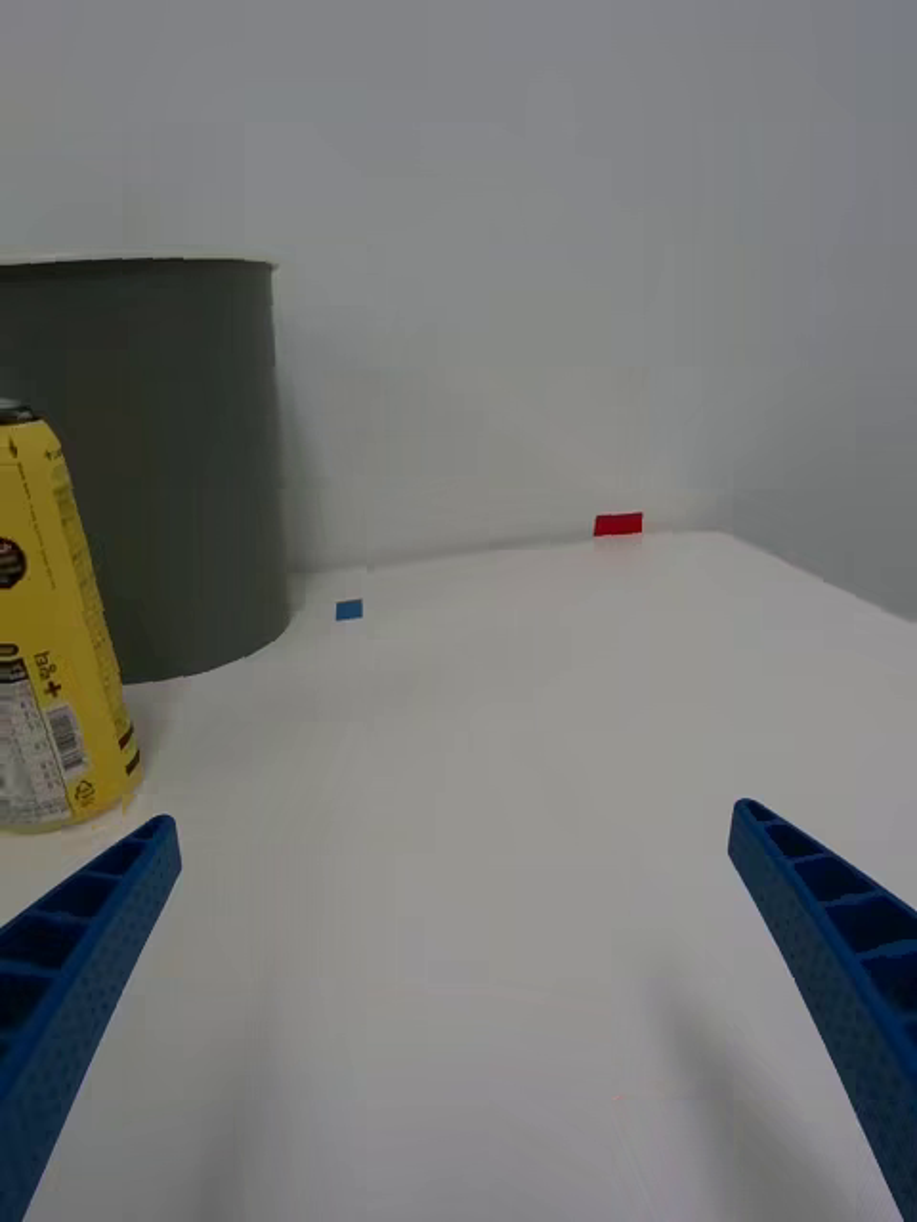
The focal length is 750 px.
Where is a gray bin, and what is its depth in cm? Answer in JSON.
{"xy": [163, 409], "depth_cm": 39.2}
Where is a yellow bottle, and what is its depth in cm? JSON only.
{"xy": [65, 728], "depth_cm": 29.8}
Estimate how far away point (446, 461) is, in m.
0.616
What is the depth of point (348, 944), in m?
0.244
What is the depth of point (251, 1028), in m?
0.216
